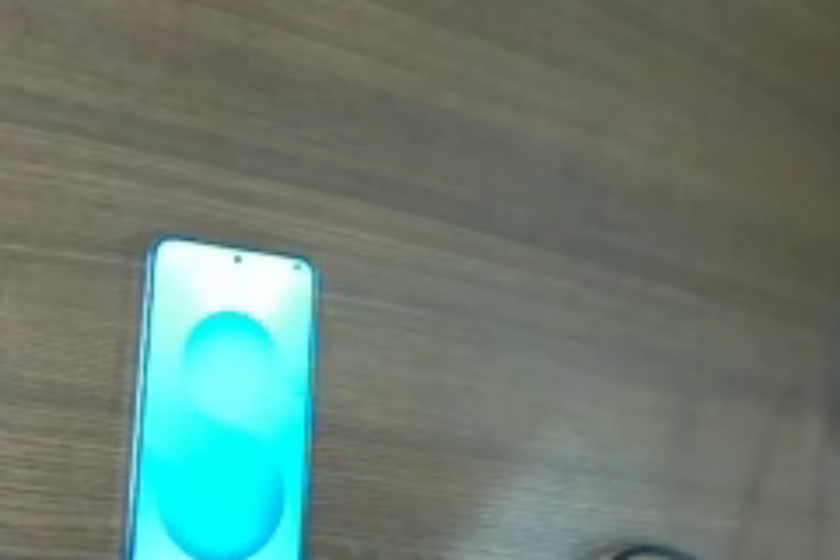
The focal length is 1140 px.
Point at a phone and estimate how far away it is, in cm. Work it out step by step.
Position in the image: (225, 365)
Endpoints: (135, 434), (310, 443)
Apparent span = √((310 - 135)² + (443 - 434)²) = 175 px
Actual span ≈ 6.9 cm
Depth = focal length · actual span / apparent span = 1140 · 6.9 / 175 = 44.9 cm
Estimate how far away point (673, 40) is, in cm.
60.5
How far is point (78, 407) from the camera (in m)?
0.41
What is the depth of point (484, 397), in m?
0.50
